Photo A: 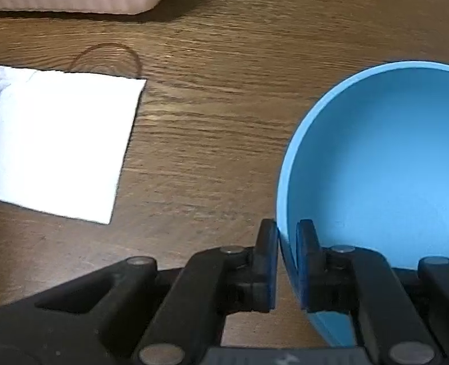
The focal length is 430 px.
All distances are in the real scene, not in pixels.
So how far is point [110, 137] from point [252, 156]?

roughly 12.2 centimetres

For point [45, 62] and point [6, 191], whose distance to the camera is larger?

The more distant is point [45, 62].

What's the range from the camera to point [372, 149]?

It's about 20.8 centimetres away.

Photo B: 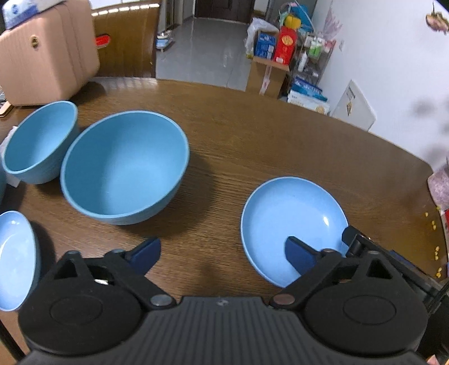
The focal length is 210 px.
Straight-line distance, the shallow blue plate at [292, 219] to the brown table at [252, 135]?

roughly 16.2 centimetres

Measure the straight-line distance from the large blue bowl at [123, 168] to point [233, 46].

approx 288.0 centimetres

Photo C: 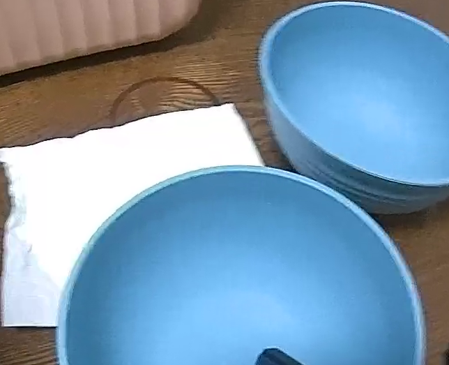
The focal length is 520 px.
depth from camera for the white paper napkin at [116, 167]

Around 32.3 centimetres.

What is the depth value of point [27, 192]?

Depth: 30.2 centimetres.

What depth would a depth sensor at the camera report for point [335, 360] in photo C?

It's roughly 23.9 centimetres from the lens.

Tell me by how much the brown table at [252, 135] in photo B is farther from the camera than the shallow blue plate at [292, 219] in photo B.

It's 8.7 centimetres deeper.

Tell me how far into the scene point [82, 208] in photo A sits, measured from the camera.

I'd say 33.3 centimetres.

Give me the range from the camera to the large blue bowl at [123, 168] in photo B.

I'd estimate 26.8 centimetres.

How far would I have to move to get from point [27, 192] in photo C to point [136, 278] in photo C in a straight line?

It's about 11.0 centimetres.

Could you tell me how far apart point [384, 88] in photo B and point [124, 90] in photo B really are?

Around 106.6 centimetres, point to point.

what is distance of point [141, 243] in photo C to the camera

The camera is 23.5 centimetres from point [141, 243] in photo C.

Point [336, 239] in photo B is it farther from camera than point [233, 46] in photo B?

No

